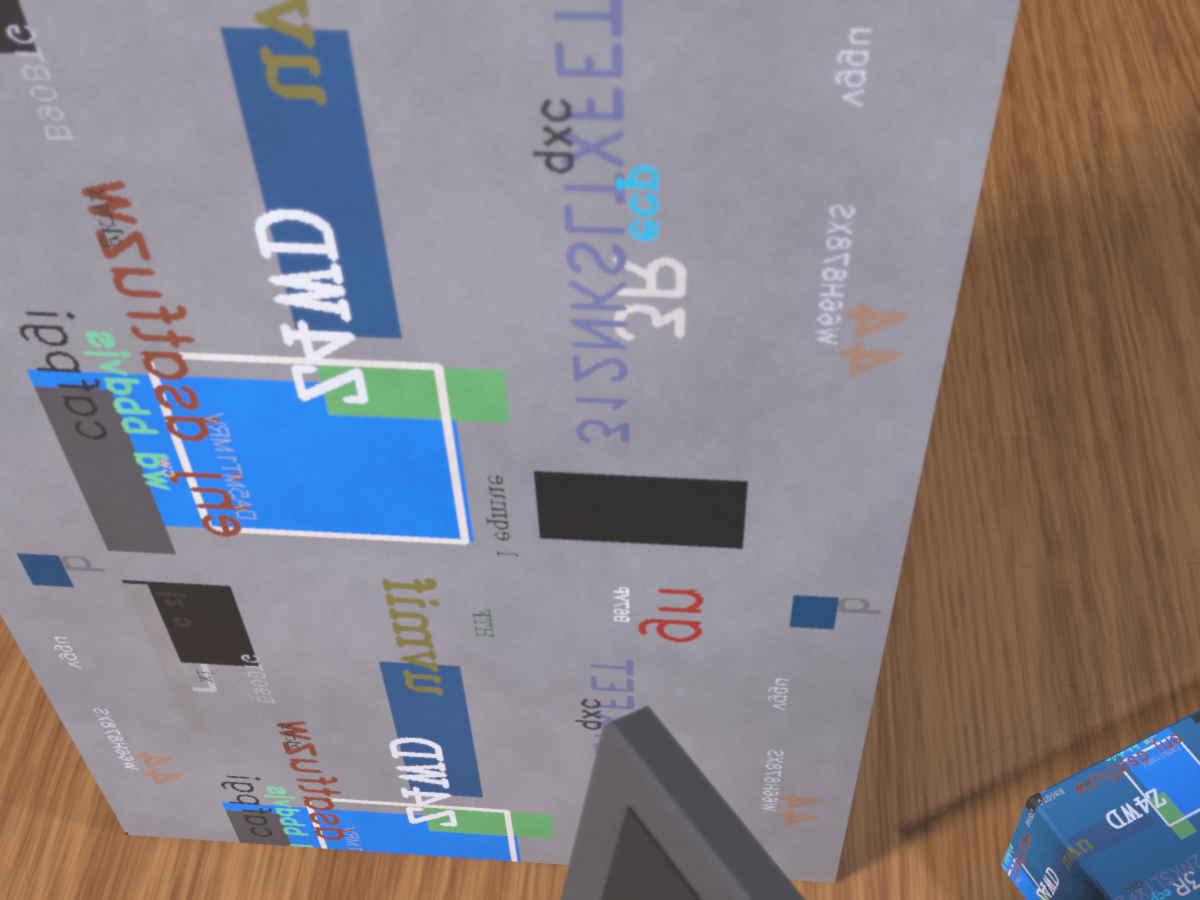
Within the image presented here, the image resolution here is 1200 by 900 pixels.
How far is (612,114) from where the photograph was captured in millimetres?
217

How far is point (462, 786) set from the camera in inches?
14.80

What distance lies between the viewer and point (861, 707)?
13.08 inches

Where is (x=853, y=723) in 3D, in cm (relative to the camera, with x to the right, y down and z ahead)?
(5.8, 6.2, 33.8)

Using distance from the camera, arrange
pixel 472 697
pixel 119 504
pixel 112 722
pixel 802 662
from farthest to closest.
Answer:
pixel 112 722 > pixel 472 697 > pixel 802 662 > pixel 119 504

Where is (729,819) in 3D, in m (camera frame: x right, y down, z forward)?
(0.018, 0.051, 0.203)

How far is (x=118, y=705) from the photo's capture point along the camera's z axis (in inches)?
14.17

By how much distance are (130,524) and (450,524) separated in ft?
0.22

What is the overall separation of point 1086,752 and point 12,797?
1.004ft

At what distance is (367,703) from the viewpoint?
0.35 metres

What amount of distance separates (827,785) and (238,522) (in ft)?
0.51

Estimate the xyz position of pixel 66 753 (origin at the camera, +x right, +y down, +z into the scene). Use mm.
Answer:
(-155, 88, 432)

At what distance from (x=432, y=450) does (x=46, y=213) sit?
79 millimetres

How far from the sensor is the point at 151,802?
39.7 centimetres

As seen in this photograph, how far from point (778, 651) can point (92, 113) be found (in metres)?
0.17

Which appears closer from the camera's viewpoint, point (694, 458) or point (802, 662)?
point (694, 458)

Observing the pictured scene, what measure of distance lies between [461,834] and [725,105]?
0.797 feet

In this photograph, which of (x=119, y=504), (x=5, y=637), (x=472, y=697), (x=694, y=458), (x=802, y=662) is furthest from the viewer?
(x=5, y=637)

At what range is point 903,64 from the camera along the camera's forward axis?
0.679 ft

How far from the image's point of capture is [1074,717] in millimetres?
431

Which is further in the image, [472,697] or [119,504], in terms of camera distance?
[472,697]

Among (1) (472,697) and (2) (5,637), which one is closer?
(1) (472,697)

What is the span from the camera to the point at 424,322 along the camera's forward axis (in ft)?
0.83
